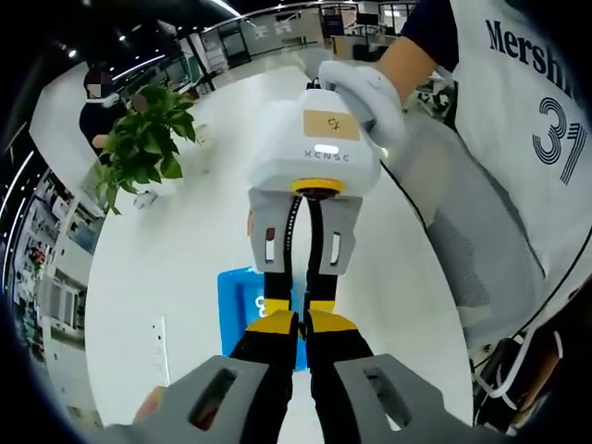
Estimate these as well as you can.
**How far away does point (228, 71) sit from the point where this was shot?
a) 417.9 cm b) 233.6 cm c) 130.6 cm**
a

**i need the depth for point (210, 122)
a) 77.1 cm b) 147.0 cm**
a

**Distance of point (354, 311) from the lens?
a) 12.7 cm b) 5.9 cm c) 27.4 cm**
c

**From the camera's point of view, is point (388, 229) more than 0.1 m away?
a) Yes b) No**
a

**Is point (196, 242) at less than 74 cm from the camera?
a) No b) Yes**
b

